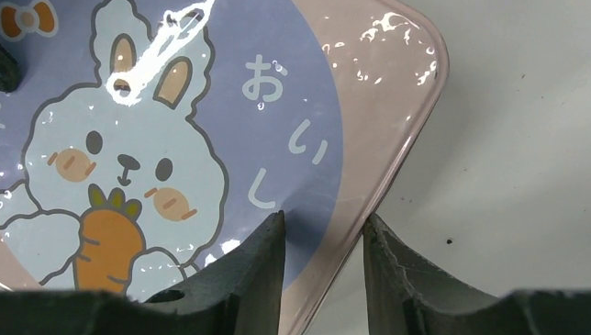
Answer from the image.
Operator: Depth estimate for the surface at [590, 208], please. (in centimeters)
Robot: 17.3cm.
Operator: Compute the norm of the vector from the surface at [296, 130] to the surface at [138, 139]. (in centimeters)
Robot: 6.3cm.
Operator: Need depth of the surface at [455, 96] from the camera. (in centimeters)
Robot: 18.2cm.
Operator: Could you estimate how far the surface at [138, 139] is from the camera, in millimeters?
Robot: 159mm.
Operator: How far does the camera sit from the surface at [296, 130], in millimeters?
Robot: 143mm.
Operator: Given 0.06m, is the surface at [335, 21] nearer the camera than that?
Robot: No.
